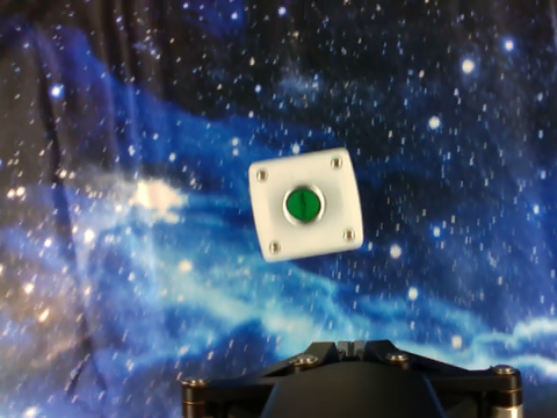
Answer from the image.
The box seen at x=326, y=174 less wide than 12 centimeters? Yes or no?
Yes.
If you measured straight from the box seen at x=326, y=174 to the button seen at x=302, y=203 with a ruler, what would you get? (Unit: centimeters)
The button seen at x=302, y=203 lies at a distance from the box seen at x=326, y=174 of about 2.8 centimeters.
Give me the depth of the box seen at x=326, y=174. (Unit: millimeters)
The box seen at x=326, y=174 sits 370 millimeters from the camera.
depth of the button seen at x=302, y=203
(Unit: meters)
From the viewpoint of this photo, the button seen at x=302, y=203 is 0.362 meters away.
